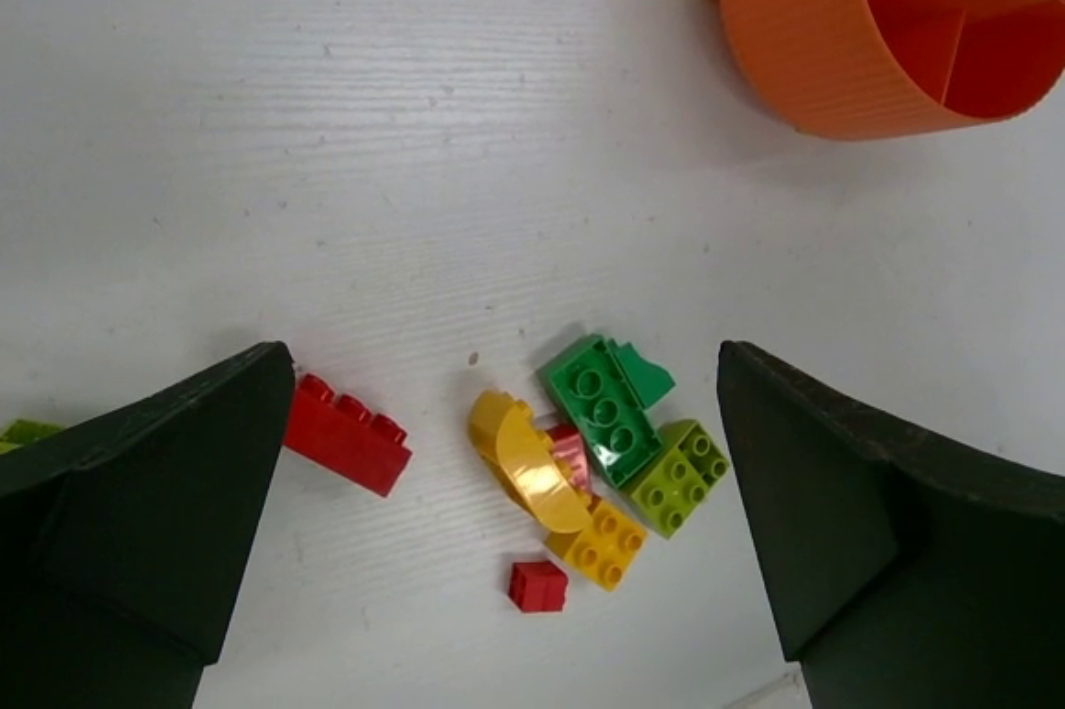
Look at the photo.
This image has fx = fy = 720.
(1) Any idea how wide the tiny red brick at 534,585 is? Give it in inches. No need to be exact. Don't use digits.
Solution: One inch.
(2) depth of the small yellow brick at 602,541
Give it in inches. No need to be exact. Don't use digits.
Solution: Twelve inches.
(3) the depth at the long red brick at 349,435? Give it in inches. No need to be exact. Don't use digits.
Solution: Ten inches.
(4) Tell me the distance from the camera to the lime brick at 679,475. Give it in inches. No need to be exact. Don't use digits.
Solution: Thirteen inches.
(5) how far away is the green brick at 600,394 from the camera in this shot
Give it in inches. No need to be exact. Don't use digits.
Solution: Thirteen inches.
